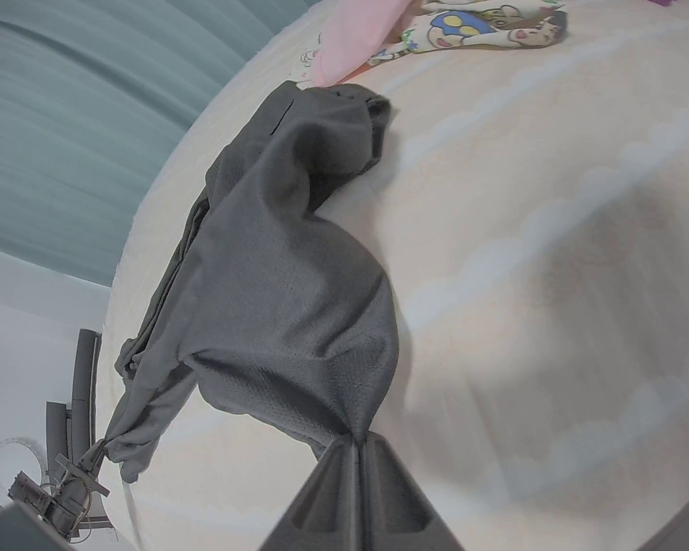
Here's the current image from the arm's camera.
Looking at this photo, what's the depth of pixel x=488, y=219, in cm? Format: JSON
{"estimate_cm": 9.3}
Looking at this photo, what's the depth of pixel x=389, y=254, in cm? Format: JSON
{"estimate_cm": 11.4}
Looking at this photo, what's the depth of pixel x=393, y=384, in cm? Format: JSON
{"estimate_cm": 9.0}
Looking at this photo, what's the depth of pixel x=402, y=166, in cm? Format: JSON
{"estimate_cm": 12.8}
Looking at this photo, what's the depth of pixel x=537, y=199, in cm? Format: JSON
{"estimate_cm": 8.3}
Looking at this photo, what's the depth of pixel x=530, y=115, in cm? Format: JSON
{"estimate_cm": 9.5}
